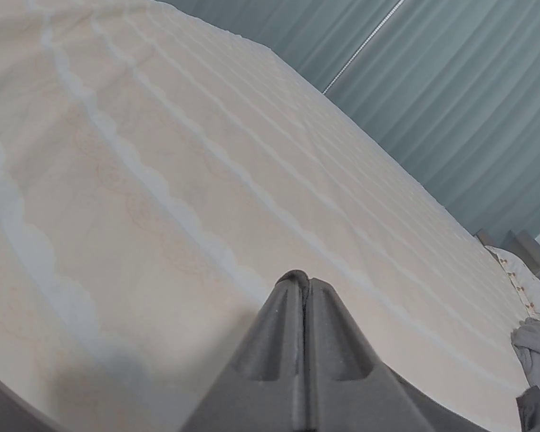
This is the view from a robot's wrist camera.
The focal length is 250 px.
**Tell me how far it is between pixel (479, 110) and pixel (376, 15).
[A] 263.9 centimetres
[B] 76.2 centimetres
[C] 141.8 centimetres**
B

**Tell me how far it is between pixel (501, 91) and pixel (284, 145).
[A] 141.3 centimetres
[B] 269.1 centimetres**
A

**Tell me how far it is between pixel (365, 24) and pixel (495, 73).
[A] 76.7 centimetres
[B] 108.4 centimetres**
A

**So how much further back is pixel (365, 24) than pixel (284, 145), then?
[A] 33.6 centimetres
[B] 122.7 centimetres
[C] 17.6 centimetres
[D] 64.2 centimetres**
D

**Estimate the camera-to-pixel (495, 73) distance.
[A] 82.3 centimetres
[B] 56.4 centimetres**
A

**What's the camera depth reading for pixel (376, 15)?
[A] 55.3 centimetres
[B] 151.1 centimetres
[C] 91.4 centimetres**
C

